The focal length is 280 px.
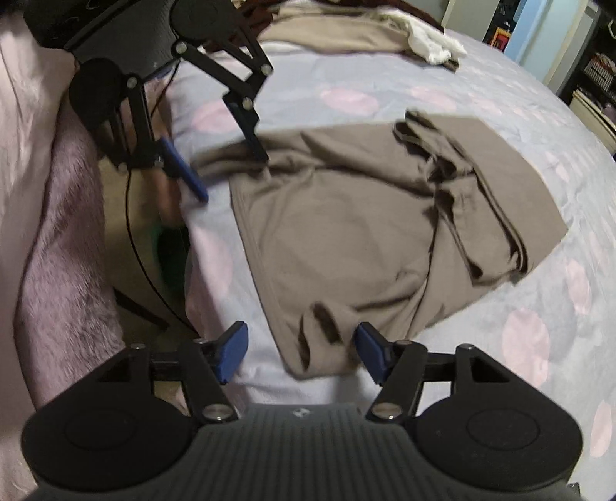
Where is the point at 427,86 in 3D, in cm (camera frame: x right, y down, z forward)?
(20.0, -28.1, 38.0)

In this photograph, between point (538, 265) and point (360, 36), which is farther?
point (360, 36)

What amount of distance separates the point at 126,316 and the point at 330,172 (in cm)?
89.8

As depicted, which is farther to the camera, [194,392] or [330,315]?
[330,315]

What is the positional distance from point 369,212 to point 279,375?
139 millimetres

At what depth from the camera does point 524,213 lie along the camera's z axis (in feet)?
0.811

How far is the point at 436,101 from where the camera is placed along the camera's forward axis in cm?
35.6

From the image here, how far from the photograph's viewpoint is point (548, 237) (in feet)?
0.809

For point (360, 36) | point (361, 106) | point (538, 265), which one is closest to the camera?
point (538, 265)

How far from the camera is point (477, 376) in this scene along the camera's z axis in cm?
7.3

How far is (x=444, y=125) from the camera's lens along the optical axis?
29.4 cm

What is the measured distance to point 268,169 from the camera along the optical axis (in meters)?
0.222

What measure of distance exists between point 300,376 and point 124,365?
11.3 centimetres

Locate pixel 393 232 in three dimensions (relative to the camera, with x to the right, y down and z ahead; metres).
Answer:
(0.069, -0.021, 0.217)

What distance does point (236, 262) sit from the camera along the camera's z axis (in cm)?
19.4

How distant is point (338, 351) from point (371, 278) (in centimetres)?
5.6

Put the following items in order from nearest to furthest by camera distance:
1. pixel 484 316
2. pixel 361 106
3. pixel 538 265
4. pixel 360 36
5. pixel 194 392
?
1. pixel 194 392
2. pixel 484 316
3. pixel 538 265
4. pixel 361 106
5. pixel 360 36

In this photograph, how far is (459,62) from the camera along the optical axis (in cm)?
53.6

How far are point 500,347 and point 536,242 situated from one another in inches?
5.36

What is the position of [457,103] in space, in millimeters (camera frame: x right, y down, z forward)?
(248, -253, 372)

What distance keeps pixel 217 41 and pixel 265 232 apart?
0.458 feet

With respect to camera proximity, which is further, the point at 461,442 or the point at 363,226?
the point at 363,226

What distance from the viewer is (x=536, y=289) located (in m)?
0.216
